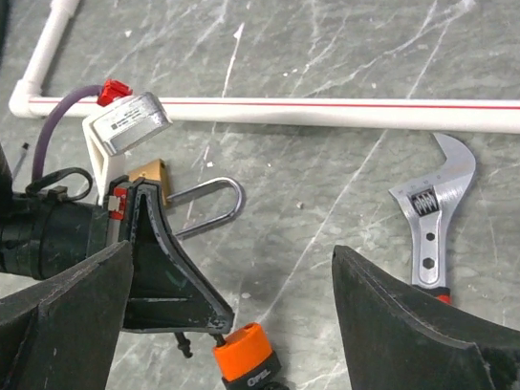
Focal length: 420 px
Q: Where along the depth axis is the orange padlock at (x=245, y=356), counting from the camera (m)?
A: 0.314 m
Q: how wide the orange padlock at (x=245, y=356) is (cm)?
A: 4.3 cm
